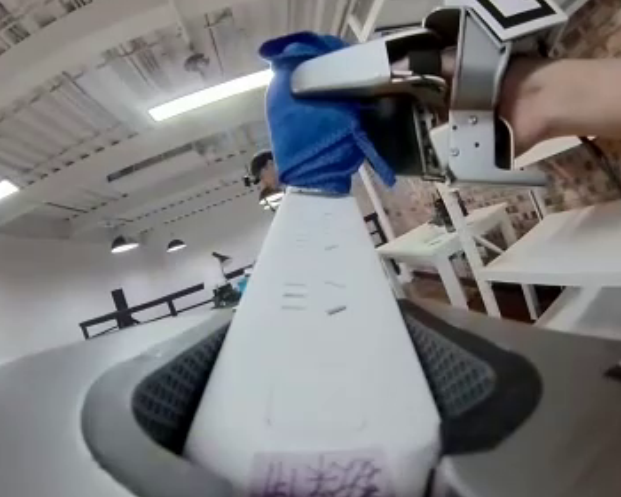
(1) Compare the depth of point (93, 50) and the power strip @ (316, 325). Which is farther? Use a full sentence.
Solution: Out of point (93, 50) and the power strip @ (316, 325), the one further from the camera is point (93, 50).
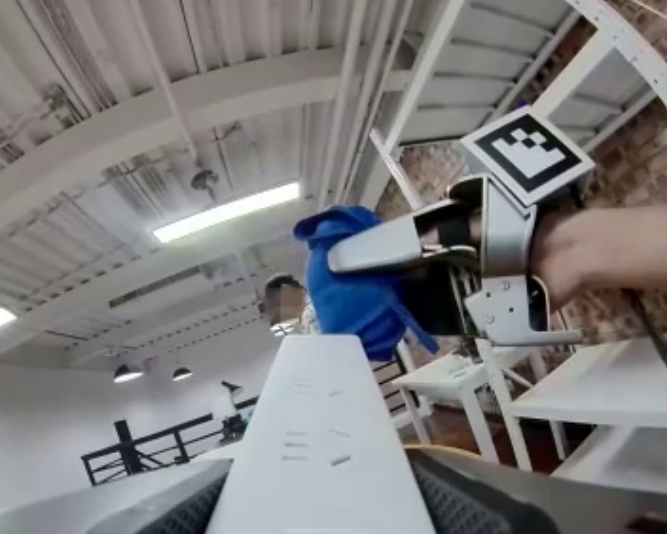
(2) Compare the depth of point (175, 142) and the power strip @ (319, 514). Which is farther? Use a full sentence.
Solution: Out of point (175, 142) and the power strip @ (319, 514), the one further from the camera is point (175, 142).
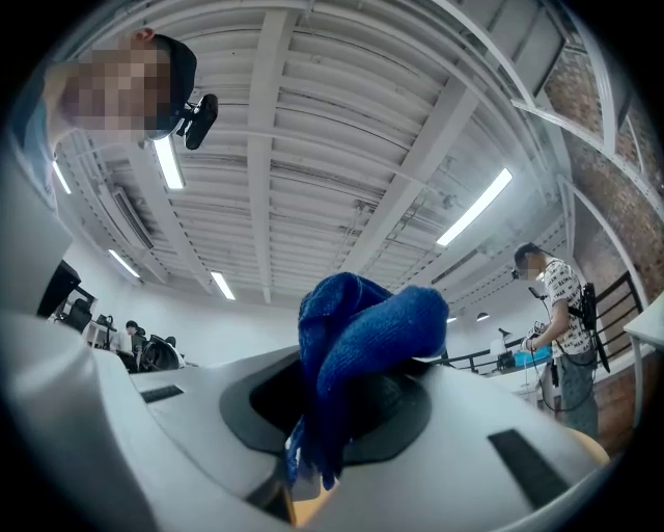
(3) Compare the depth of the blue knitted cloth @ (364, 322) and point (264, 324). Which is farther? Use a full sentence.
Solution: Out of the blue knitted cloth @ (364, 322) and point (264, 324), the one further from the camera is point (264, 324).
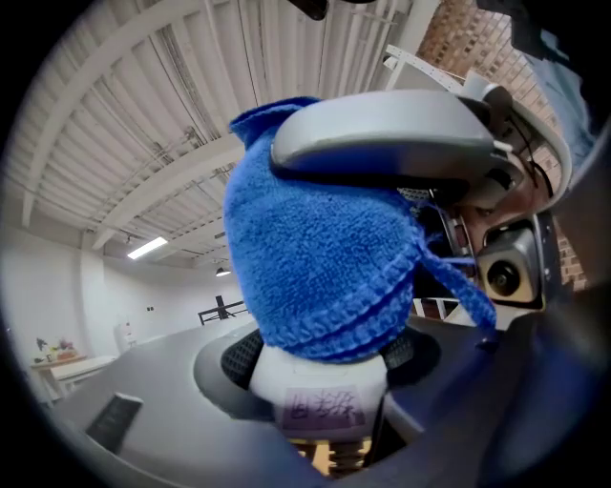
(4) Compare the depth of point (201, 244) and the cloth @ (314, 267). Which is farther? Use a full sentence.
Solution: Out of point (201, 244) and the cloth @ (314, 267), the one further from the camera is point (201, 244).
